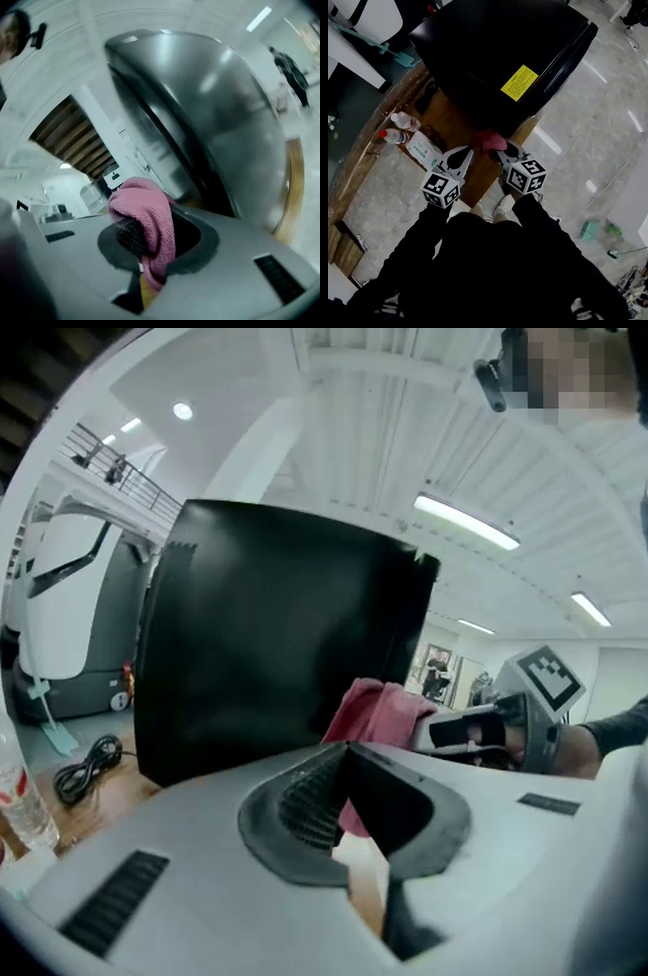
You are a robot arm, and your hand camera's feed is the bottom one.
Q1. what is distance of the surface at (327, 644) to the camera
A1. 23.3 cm

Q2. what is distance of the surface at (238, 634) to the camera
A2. 24.0 cm

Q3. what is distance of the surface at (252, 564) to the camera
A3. 22.7 cm

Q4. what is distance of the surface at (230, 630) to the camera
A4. 24.0 cm

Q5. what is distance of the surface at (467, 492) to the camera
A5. 128.6 cm

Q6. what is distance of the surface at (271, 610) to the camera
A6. 23.3 cm

